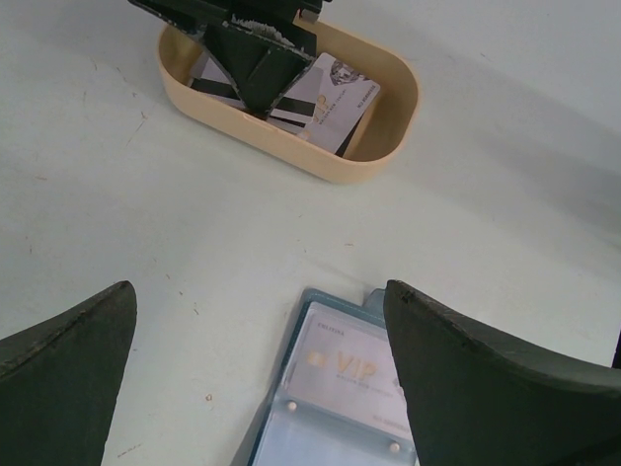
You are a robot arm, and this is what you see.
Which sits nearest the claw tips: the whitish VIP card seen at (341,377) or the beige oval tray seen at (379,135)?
The whitish VIP card
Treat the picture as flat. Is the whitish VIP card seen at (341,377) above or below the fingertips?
Below
